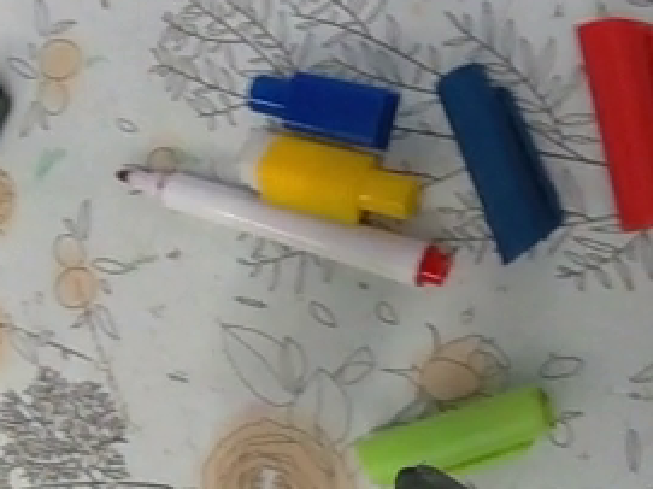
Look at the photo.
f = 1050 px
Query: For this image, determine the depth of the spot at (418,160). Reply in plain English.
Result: The depth of the spot at (418,160) is 24.2cm.
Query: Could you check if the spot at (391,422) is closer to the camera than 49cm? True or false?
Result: True
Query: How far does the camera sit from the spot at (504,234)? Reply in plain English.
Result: The estimated depth of the spot at (504,234) from the camera is 22.5cm.
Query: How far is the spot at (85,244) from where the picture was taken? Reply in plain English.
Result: The camera is separated from the spot at (85,244) by 27.5cm.
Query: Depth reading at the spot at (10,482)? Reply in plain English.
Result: The distance from the camera to the spot at (10,482) is 28.4cm.
